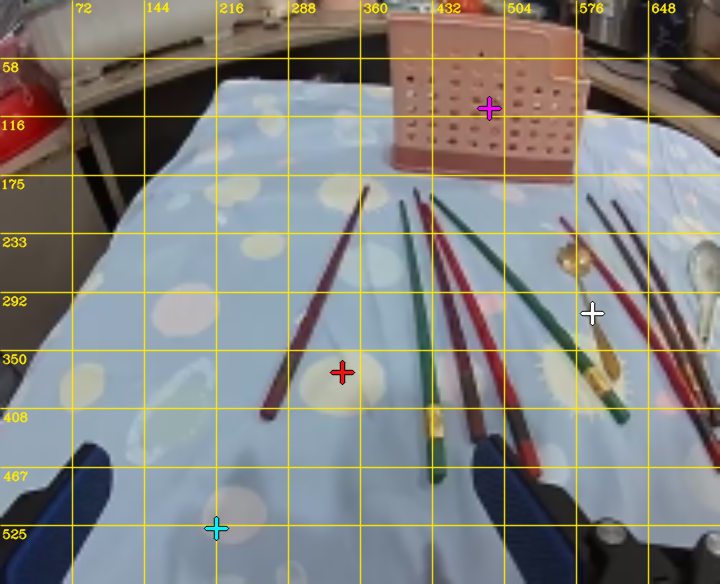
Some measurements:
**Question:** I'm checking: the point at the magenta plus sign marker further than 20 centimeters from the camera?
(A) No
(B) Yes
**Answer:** B

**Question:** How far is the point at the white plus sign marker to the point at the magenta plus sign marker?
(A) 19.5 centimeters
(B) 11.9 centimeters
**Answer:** A

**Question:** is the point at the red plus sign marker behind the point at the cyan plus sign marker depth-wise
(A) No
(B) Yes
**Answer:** B

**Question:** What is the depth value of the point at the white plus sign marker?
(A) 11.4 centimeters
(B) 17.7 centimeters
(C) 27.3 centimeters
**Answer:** C

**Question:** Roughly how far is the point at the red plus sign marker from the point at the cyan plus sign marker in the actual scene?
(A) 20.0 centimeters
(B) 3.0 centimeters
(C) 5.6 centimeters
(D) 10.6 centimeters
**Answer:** D

